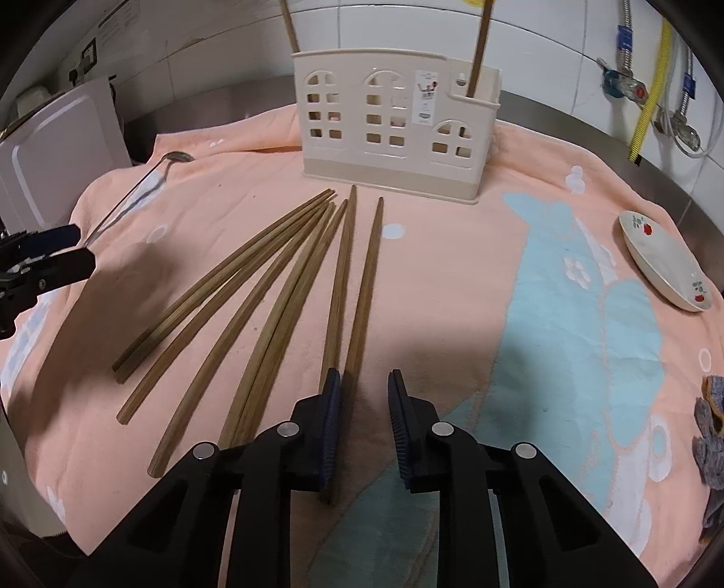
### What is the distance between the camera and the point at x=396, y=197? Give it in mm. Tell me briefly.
The z-distance from the camera to the point at x=396, y=197 is 247 mm.

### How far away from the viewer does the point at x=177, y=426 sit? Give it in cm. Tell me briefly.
The camera is separated from the point at x=177, y=426 by 11.3 cm.

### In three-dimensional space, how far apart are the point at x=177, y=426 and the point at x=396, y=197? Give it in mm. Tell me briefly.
A string stretched from the point at x=177, y=426 to the point at x=396, y=197 would measure 250 mm.

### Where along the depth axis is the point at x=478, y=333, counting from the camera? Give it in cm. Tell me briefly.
Looking through the camera, the point at x=478, y=333 is about 15.3 cm away.

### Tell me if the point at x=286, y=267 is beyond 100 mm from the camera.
Yes

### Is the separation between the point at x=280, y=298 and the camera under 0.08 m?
No

